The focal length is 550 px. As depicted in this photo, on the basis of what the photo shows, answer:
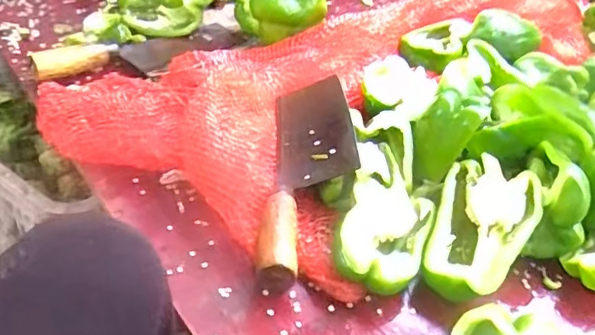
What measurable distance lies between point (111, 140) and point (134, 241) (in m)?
0.222

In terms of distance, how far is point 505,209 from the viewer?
0.446 m

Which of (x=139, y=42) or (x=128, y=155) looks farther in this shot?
(x=139, y=42)

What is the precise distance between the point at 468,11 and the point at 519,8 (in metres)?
0.068

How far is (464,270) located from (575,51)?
19.85 inches

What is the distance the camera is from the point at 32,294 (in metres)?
0.293

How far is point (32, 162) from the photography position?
0.834 metres

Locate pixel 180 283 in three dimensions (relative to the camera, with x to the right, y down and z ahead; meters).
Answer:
(-0.091, 0.090, 0.428)

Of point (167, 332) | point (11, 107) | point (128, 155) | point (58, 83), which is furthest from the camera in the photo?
point (11, 107)

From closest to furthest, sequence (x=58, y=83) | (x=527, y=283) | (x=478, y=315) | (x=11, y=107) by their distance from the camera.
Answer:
(x=478, y=315)
(x=527, y=283)
(x=58, y=83)
(x=11, y=107)

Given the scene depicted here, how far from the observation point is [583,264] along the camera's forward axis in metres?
0.448

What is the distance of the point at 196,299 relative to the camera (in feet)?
1.373

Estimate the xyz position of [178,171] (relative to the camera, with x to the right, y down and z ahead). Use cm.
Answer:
(-10.7, 0.4, 49.5)

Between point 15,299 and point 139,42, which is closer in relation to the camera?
point 15,299

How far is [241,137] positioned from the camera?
0.493m

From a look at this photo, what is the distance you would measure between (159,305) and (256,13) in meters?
0.451

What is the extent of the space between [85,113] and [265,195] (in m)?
0.188

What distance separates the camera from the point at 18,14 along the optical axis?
0.718m

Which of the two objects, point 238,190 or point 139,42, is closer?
point 238,190

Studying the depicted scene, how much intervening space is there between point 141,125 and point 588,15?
2.186 ft

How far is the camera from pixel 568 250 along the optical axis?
0.458 m

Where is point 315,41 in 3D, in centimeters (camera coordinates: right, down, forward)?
(2.3, -16.1, 70.3)

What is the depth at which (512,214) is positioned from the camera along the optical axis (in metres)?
0.444
